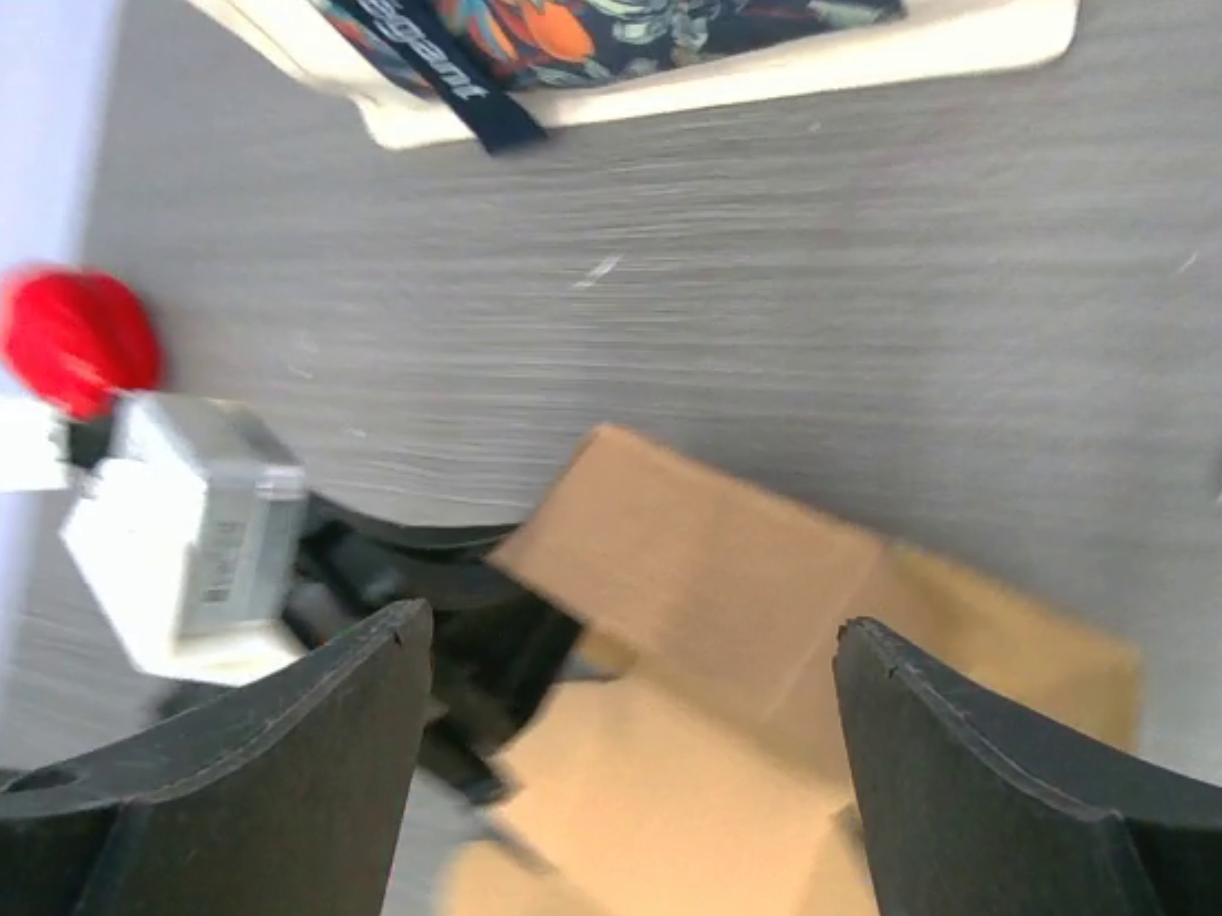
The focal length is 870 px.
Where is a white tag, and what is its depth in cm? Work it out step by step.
Position in the image: (5, 442)
Edges: (5, 398), (5, 491)
Size in pixels = 491 - 398 = 93 px
Physical size ~ 2.0 cm
Distance from the camera = focal length * physical size / size in pixels = 870 * 2.0 / 93 = 18.7 cm
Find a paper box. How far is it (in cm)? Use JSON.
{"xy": [675, 912], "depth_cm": 35.1}
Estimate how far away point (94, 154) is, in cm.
58.8
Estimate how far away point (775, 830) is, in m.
0.338
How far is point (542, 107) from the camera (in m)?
0.403
